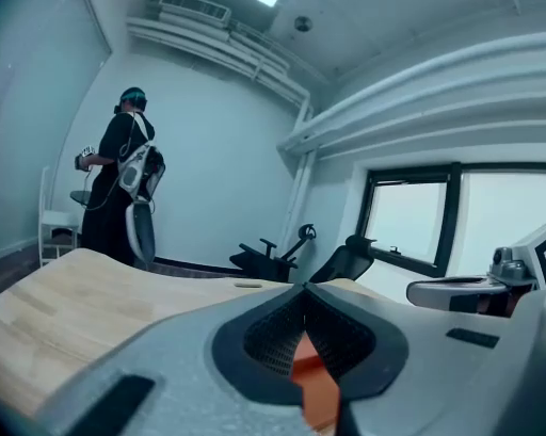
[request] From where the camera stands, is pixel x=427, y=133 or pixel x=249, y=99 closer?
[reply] pixel x=427, y=133
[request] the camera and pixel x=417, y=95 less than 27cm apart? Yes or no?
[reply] no
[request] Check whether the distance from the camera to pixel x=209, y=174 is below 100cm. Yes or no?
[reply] no
